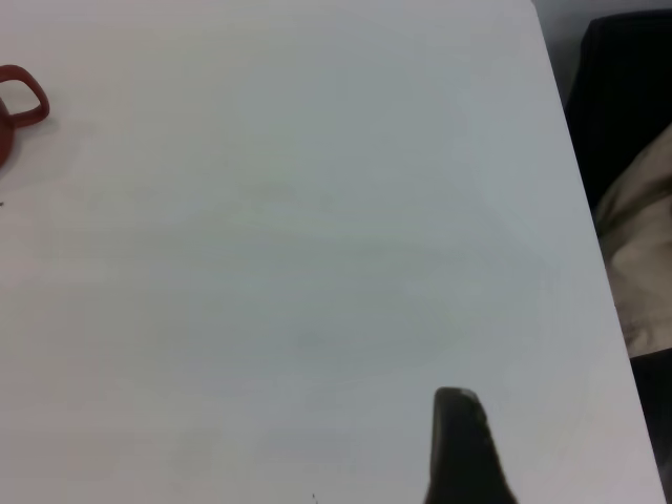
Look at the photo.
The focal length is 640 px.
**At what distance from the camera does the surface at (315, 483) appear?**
0.423 meters

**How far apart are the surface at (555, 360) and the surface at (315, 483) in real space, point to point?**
0.201 meters

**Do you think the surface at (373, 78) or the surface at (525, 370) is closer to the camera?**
The surface at (525, 370)

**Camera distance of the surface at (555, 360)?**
0.482 meters

